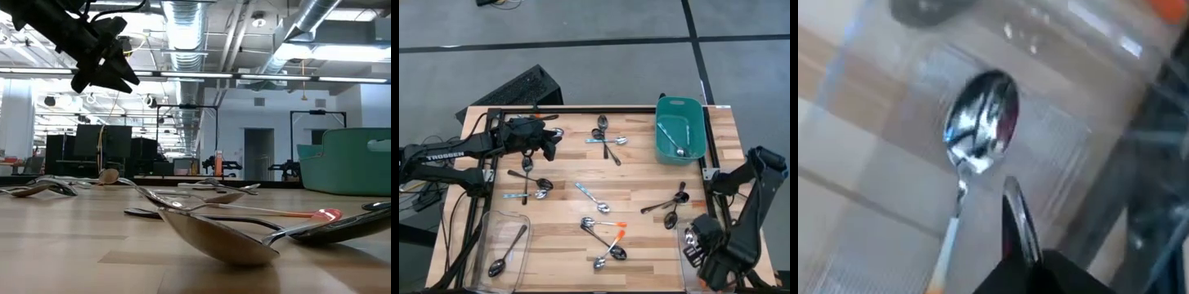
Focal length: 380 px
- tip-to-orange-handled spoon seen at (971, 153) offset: 2.7 centimetres to the left, then 0.2 centimetres up, then 13.2 centimetres forward.
